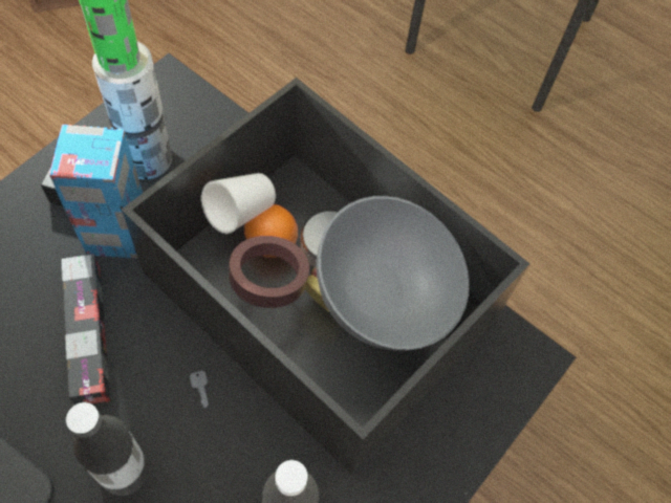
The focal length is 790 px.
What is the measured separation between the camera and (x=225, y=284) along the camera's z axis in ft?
3.607

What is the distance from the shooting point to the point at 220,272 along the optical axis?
110.7 centimetres

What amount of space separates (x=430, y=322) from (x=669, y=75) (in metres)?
1.549

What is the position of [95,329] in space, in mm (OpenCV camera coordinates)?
(-309, 101, 1016)

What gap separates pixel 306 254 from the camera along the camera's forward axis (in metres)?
1.101

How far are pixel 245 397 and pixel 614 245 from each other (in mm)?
1209

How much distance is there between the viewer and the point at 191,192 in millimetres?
1038

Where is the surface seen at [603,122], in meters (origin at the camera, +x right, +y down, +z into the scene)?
(0.712, -0.344, 2.093)

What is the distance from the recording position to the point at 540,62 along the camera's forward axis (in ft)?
7.149

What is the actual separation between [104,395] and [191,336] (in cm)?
13.7

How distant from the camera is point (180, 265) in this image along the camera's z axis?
923 millimetres

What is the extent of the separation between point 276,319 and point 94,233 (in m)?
0.269

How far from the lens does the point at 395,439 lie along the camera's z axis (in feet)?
3.325

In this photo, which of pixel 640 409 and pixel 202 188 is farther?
pixel 640 409

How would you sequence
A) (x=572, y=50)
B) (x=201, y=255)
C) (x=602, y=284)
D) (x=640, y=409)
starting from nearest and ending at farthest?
1. (x=201, y=255)
2. (x=640, y=409)
3. (x=602, y=284)
4. (x=572, y=50)

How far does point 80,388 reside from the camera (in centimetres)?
97.9

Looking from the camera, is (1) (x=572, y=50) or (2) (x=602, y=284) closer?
(2) (x=602, y=284)

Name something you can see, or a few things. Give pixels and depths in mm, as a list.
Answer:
- key [200, 385]: 1029 mm
- box [96, 187]: 951 mm
- bowl [391, 274]: 1030 mm
- bottle [290, 485]: 753 mm
